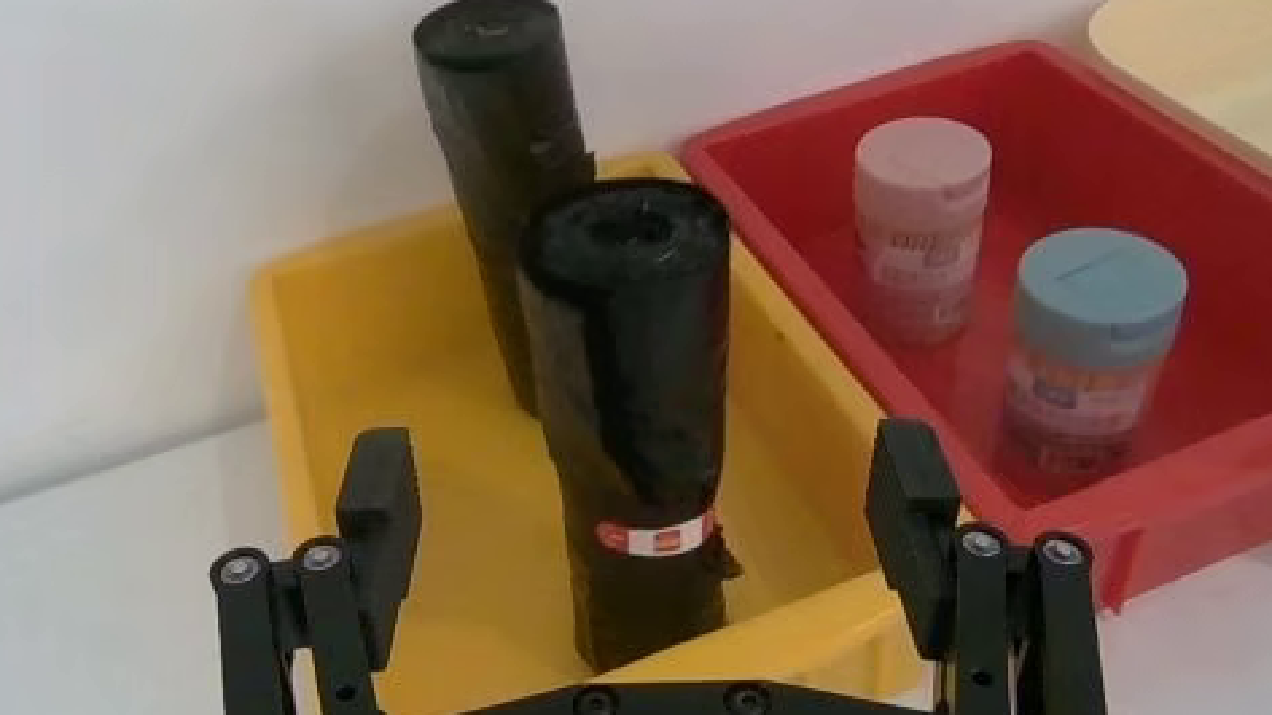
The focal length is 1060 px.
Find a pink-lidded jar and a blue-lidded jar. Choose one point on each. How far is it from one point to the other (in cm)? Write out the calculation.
Pink-lidded jar: pixel (923, 170), depth ≈ 38.5 cm
Blue-lidded jar: pixel (1103, 291), depth ≈ 32.3 cm
Gap in the image plane ≈ 6.0 cm
Depth gap = 38.5 - 32.3 = 6.2 cm
Total distance = sqrt(gap in the image plane^2 + depth gap^2) = sqrt(6.0^2 + 6.2^2) = 8.6 cm
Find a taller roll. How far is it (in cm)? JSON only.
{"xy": [625, 259], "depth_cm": 23.4}
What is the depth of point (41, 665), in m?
0.35
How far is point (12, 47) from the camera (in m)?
0.33
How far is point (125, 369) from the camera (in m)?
0.41
